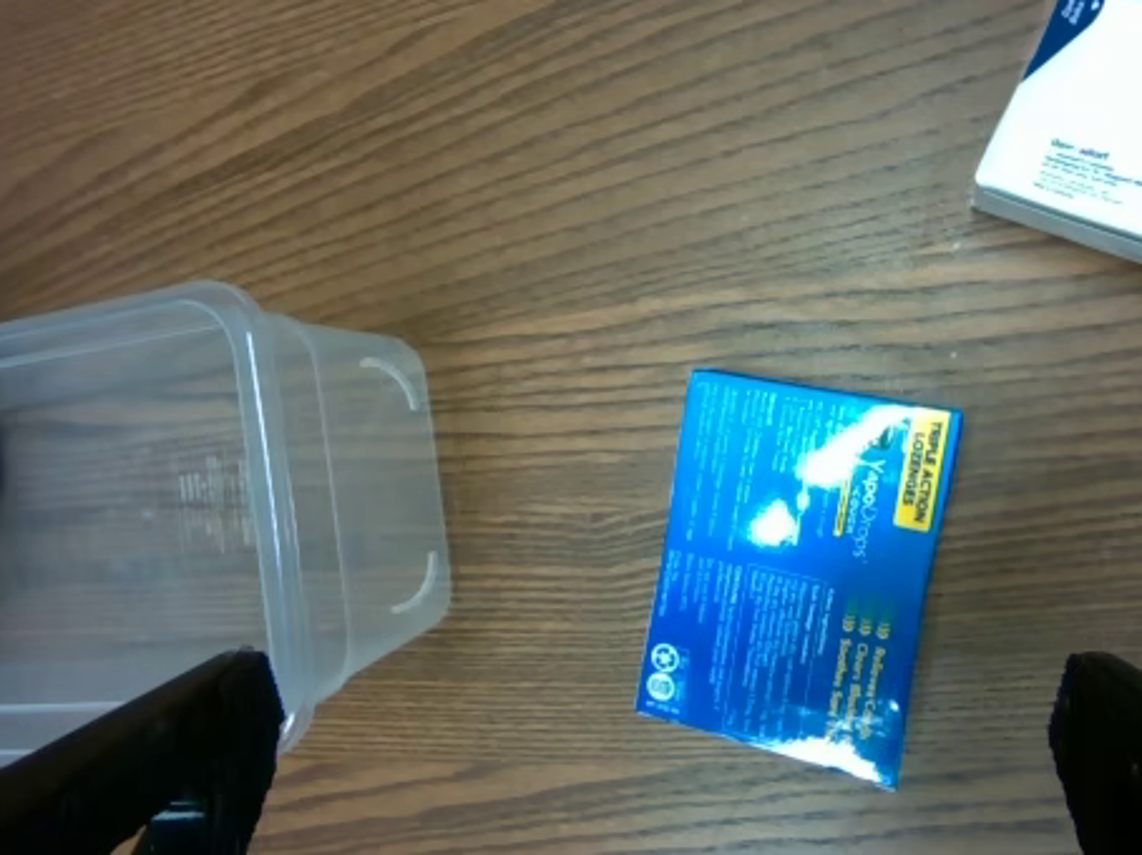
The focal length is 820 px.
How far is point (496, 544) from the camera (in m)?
0.306
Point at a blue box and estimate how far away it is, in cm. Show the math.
Location: (816, 466)
Endpoints: (765, 747), (827, 390)
Size in pixels = sqrt((827 - 765)**2 + (747 - 390)**2) = 362 px
Physical size ~ 11.0 cm
Depth = focal length * physical size / size in pixels = 820 * 11.0 / 362 = 24.9 cm
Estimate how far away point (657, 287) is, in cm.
28.6
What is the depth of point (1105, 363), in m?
0.243
